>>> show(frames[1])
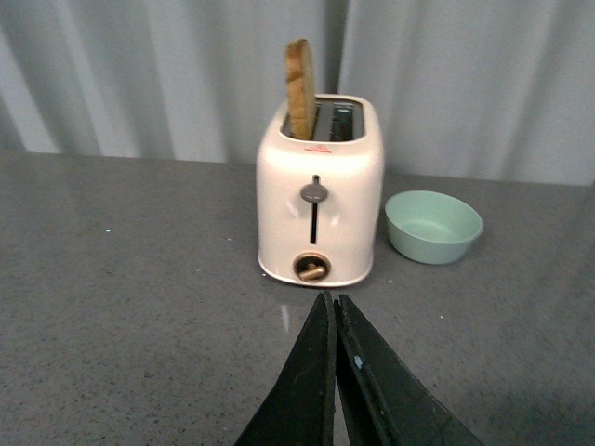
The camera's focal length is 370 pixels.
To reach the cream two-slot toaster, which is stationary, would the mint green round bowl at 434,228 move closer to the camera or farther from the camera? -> closer
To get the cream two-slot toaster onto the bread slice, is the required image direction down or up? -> up
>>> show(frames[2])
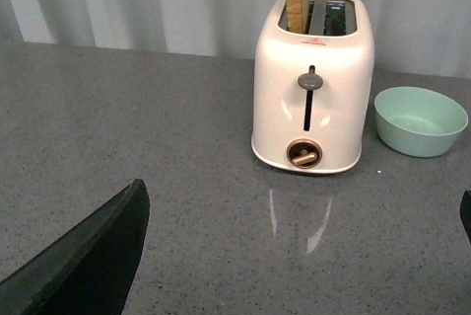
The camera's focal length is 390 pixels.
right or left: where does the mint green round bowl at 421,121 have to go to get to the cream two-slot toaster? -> left
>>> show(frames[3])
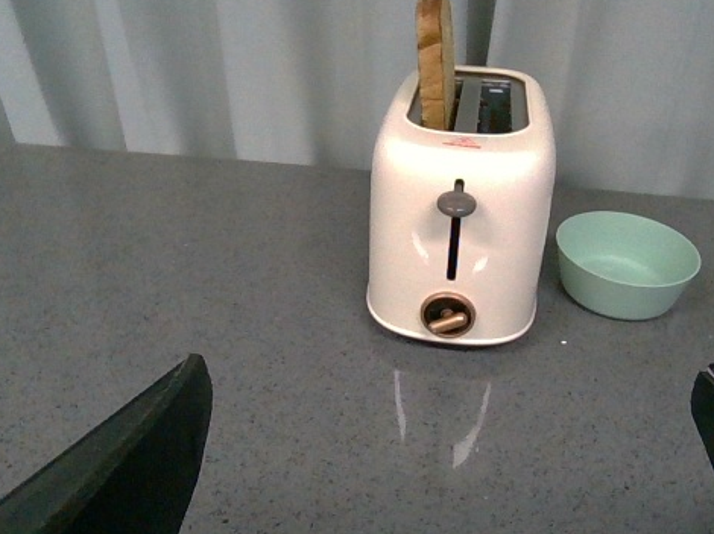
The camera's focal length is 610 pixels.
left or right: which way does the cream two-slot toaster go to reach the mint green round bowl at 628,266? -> right
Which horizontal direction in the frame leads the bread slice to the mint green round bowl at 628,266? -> right
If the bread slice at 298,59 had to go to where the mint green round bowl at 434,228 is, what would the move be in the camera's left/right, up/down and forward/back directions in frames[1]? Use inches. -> right 7.5, then down 6.4, then forward 6.3
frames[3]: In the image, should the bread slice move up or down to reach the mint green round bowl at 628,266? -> down
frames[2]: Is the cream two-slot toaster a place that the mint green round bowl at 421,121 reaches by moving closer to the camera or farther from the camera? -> closer
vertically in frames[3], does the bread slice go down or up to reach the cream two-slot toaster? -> down
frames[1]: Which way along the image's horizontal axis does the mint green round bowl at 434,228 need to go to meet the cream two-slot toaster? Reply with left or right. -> left
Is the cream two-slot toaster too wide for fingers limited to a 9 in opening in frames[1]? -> No.
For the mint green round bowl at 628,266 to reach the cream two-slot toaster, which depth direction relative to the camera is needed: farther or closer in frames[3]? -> closer
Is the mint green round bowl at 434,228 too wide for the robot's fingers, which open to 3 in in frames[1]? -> Yes.
